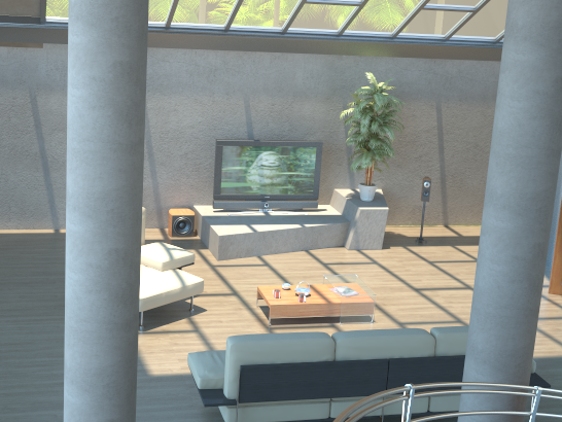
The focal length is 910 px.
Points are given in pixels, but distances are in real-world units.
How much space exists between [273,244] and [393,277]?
1714 mm

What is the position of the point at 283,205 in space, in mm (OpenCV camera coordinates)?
(35, -84, 13359)

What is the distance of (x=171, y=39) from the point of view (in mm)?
11632

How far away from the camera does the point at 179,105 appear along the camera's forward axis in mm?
12980

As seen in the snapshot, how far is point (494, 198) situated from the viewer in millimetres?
5114

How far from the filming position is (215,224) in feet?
41.0

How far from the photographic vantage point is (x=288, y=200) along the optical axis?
1342cm

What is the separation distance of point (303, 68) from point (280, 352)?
270 inches

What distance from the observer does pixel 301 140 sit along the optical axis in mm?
13238

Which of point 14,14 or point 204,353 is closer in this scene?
point 204,353

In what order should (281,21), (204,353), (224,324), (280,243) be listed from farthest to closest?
1. (280,243)
2. (281,21)
3. (224,324)
4. (204,353)

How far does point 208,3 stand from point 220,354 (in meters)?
4.89

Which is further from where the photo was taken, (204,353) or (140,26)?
(204,353)

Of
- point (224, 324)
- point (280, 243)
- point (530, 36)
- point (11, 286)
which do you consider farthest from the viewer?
point (280, 243)

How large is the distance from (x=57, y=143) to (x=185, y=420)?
238 inches

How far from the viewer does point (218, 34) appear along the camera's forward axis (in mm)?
11638

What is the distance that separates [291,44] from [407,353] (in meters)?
5.69

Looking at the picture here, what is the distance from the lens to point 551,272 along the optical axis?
38.2ft

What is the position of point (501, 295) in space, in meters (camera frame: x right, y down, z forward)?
(1.24, 0.48, 5.18)

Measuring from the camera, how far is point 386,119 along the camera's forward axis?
42.7ft

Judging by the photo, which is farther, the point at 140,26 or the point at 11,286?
the point at 11,286

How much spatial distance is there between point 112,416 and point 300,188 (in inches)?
348

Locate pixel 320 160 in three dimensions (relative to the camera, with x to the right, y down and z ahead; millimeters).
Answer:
(576, -745, 13326)
